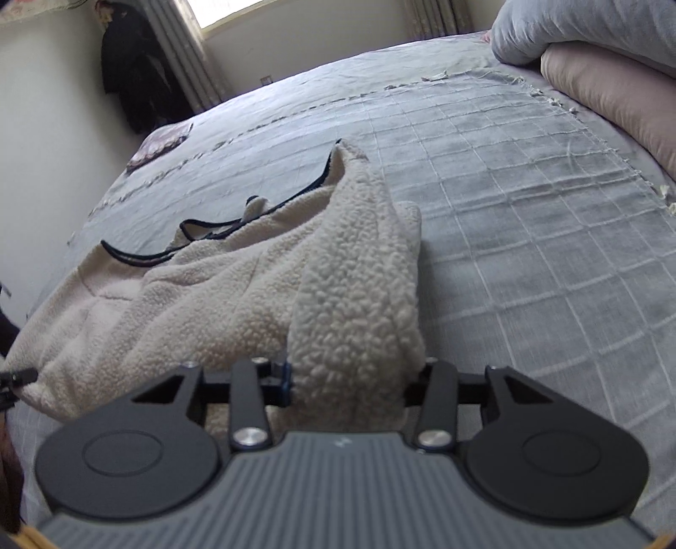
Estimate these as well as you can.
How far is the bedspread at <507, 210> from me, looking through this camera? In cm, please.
31.3 centimeters

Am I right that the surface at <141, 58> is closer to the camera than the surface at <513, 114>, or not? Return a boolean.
false

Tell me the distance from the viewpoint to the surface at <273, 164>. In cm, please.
56.2 centimeters

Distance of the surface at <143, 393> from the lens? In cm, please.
6.6 centimeters

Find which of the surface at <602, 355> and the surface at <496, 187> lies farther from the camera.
the surface at <496, 187>

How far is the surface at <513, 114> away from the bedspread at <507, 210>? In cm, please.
28.4 centimeters

